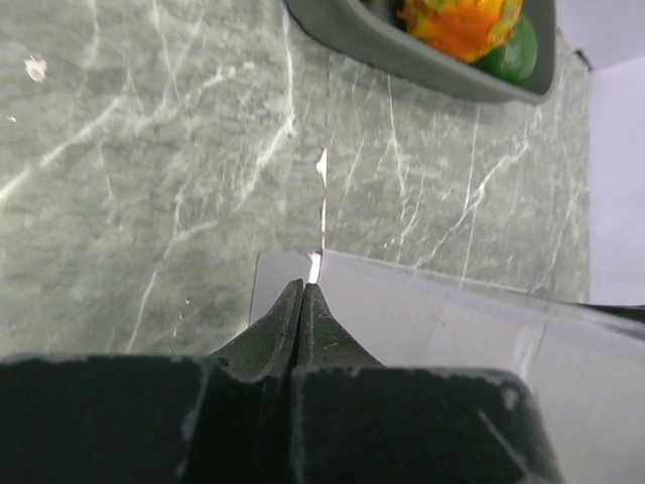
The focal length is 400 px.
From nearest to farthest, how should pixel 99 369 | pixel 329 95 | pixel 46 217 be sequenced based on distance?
1. pixel 99 369
2. pixel 46 217
3. pixel 329 95

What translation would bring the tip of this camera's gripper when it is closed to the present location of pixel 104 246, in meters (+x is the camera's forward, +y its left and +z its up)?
(0.052, 0.105, 0.017)

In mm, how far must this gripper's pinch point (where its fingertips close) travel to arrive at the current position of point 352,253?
166

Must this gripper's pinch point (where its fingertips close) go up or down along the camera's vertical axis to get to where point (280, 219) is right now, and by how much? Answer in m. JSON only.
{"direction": "up", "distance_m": 0.035}

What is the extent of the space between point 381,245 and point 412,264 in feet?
0.152

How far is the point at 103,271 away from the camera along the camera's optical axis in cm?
20.1

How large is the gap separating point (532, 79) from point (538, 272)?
0.259 m

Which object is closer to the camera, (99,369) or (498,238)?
(99,369)

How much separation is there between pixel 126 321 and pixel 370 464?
0.209 m

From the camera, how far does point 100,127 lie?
0.659 ft

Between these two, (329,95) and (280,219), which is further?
(329,95)

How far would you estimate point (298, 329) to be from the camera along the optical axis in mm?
99

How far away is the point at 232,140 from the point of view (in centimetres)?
24.9

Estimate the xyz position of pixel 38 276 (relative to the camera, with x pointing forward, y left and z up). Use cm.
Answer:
(18.3, 13.3, -1.5)

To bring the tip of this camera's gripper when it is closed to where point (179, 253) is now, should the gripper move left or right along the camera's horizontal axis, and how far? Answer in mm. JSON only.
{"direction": "left", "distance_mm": 75}

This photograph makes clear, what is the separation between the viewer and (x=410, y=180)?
36.2 cm

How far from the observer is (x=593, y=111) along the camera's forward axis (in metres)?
0.718

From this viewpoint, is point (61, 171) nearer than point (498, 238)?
Yes

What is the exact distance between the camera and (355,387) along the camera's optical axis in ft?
0.108

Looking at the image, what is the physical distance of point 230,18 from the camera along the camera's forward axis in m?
0.249

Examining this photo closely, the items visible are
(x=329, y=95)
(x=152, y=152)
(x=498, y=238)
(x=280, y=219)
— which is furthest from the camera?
(x=498, y=238)

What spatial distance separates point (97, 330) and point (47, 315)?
2.3 cm

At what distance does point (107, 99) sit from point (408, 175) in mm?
247

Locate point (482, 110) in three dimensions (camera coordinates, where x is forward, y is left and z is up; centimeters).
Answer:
(44.8, -18.4, 15.3)

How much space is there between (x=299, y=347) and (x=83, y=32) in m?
0.205

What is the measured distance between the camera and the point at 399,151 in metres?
0.353

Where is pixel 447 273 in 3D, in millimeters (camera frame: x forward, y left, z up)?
(398, -128, -29)
